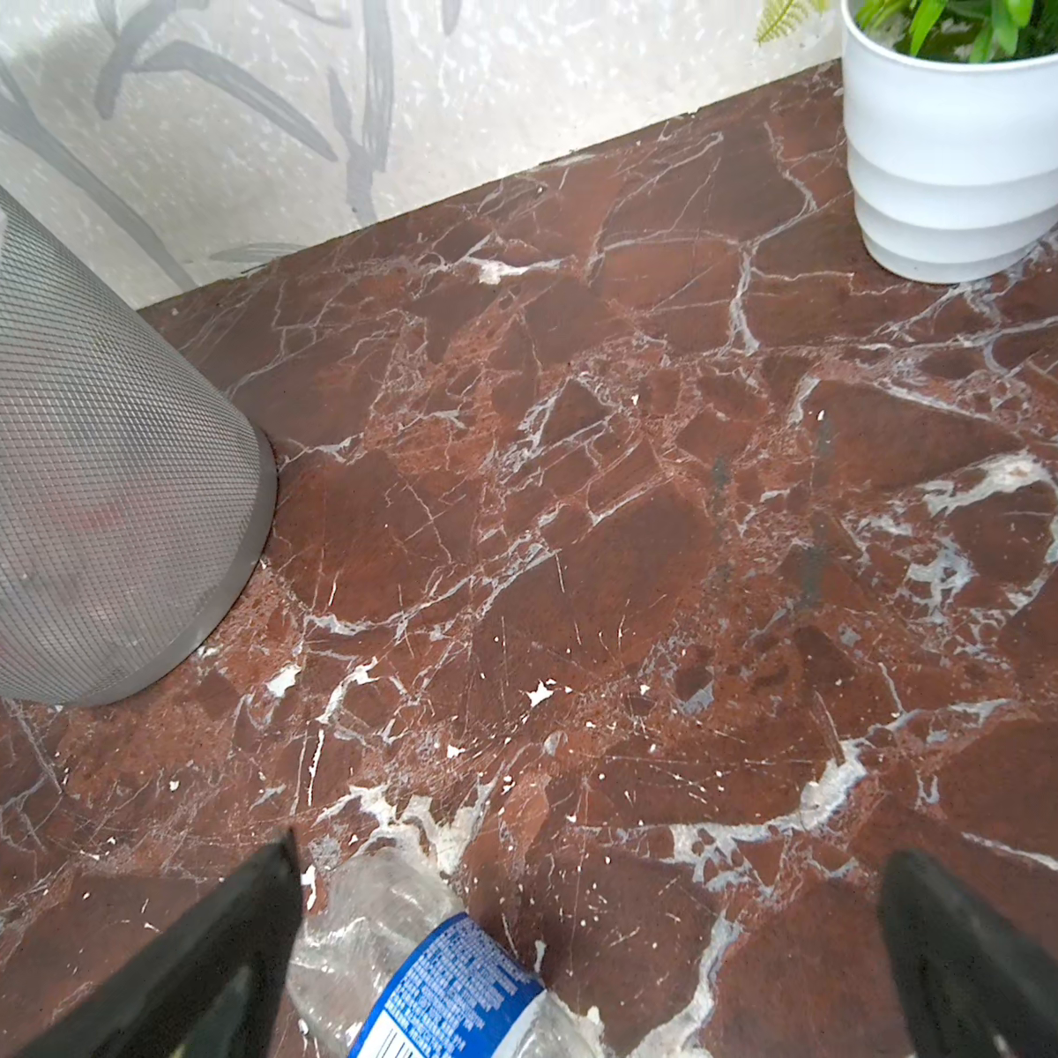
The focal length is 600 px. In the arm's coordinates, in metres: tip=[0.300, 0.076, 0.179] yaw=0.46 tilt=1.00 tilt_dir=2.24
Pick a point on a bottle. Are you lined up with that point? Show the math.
Bottle: pixel (401, 979)
Spot straight below the gripper: (707, 879)
Gap right in the image ≈ -0.101 m
Gap up in the image ≈ -0.027 m
Image right, in the arm's axes = (cos(yaw), sin(yaw)) = (cos(0.46), sin(0.46)) = (0.896, 0.444)
Image up, in the arm's axes = (-sin(yaw), cos(yaw)) = (-0.444, 0.896)
Move = gap right · image right + gap up · image up = -0.101 · (0.896, 0.444) + (-0.027) · (-0.444, 0.896) = (-0.079, -0.069) m
Target = tip + move = (0.300, 0.076) + (-0.079, -0.069) = (0.221, 0.007) m
Distance to move = √((-0.079)² + (-0.069)²) = 0.105 m
Lined up (within 0.02 m)? 0.105 ≥ 0.02, so no
